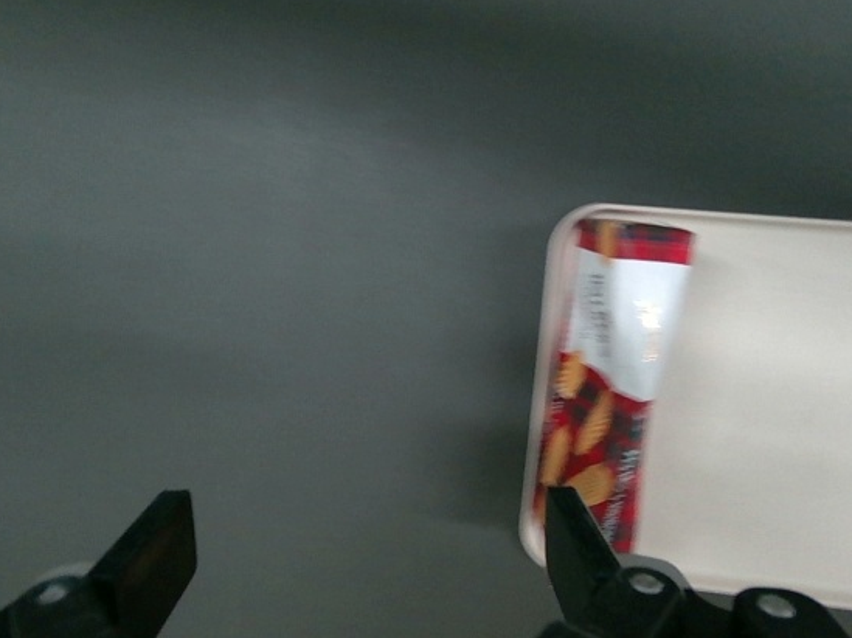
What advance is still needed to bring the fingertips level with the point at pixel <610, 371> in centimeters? 20.3 centimeters
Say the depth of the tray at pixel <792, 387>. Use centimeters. 40.3 centimeters
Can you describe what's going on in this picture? A pale tray with rounded corners sits on a plain dark grey surface, running off the right side of the view. Inside it, along its left edge, lies a long red and white snack package with pictures of golden-brown biscuits or cookies on it. Two black gripper fingers reach in from the bottom of the view.
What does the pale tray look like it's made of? It looks like it's made of smooth plastic.
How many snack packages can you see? There is one snack package in view.
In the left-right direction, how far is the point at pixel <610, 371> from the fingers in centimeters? Right: 13.7 centimeters
